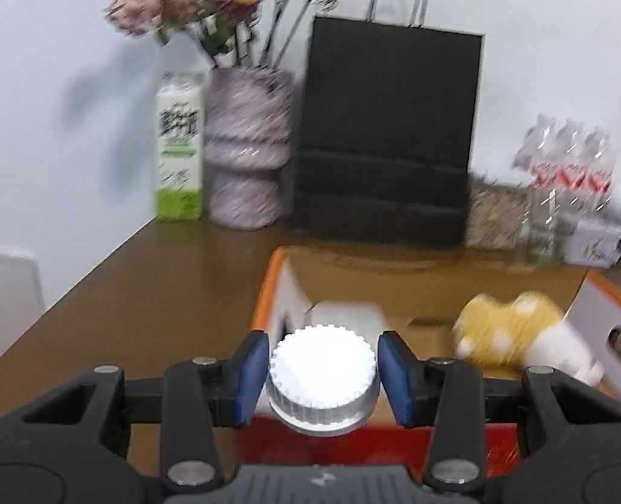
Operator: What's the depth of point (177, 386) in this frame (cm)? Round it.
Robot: 9 cm
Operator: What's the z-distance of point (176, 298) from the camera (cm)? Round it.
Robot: 47 cm
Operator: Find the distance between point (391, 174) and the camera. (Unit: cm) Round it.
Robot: 65 cm
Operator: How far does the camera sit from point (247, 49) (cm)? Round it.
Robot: 58 cm
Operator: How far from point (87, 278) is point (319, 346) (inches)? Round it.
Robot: 17 in
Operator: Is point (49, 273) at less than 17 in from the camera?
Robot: nope
